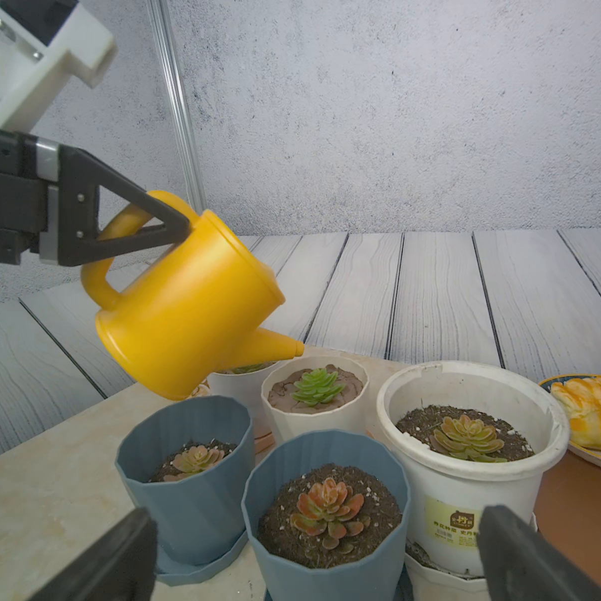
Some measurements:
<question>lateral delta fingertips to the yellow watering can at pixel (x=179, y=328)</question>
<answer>I'd say 10.5 cm left.</answer>
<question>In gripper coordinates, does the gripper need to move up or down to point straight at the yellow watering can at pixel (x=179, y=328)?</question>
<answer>Move down.</answer>
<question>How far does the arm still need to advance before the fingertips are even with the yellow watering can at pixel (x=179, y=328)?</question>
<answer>About 15.4 cm, forward only.</answer>
